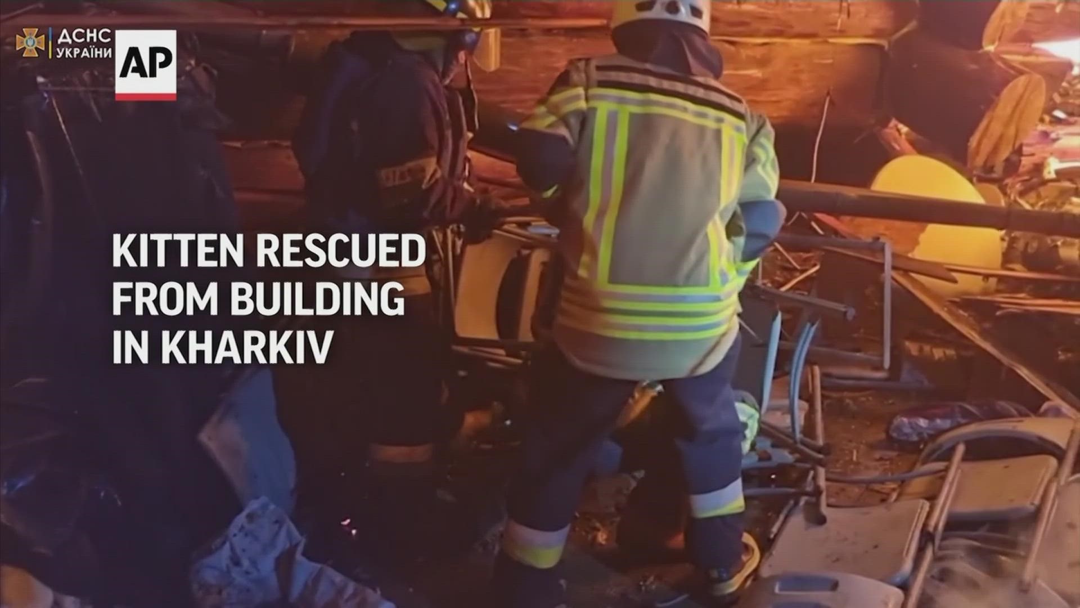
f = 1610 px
<question>What's the camera's distance to the rubber boot near (734,577) in metres? Tell me briefly.</question>
<answer>Roughly 4.45 m from the viewpoint.</answer>
<question>Give me the depth of the yellow-green high-visibility jacket near (653,214). (Unit: metres) Tell me briefly.</question>
<answer>It's about 4.10 m away.</answer>
<question>What's the grasp width for the rubber boot near (734,577) in metres? Tell me briefly.</question>
<answer>About 0.11 m across.</answer>
